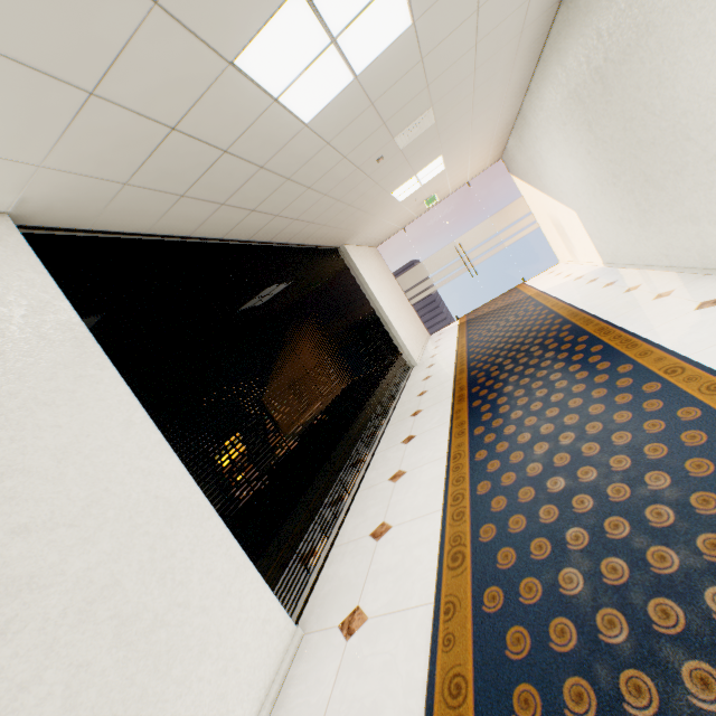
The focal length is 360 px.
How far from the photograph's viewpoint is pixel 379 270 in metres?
9.25

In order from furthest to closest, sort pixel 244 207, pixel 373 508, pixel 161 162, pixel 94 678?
pixel 244 207, pixel 373 508, pixel 161 162, pixel 94 678

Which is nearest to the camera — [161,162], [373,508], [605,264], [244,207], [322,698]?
[322,698]

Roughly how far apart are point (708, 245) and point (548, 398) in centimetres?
216

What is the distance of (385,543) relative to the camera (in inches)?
103

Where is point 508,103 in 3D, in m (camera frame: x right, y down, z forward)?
(2.23, -3.77, 5.30)

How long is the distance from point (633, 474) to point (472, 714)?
1366 millimetres

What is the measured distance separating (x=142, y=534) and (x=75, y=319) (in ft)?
4.05

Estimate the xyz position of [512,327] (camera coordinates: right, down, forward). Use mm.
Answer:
(2597, -516, 6000)

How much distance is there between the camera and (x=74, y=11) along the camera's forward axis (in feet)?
4.39

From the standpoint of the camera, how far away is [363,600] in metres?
2.21

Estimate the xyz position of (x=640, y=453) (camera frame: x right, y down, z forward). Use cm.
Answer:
(157, 53, 199)

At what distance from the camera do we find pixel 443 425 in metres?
3.94

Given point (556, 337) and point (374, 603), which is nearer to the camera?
point (374, 603)

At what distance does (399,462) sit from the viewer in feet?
12.2

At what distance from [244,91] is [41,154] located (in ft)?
3.74

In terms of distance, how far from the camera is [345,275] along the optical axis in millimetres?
7172

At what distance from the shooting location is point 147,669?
5.05 feet

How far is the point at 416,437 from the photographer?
4.06 meters

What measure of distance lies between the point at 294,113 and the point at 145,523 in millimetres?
2828

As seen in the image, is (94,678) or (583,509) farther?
(583,509)

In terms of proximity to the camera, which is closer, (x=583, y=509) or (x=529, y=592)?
(x=529, y=592)

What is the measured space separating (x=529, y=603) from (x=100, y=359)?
2.50 m
